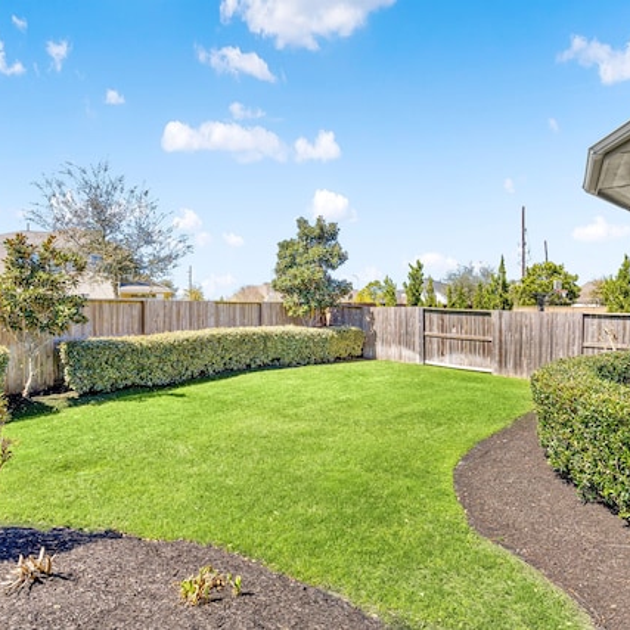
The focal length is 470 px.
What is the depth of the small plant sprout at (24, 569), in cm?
256.6
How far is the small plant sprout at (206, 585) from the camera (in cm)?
254.1
